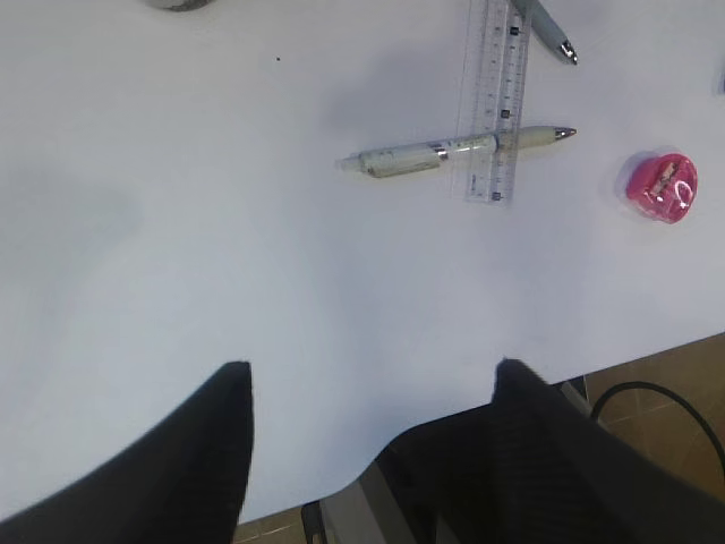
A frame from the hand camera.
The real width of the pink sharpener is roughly 4 centimeters.
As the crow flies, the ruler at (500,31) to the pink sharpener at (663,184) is 14 centimeters.
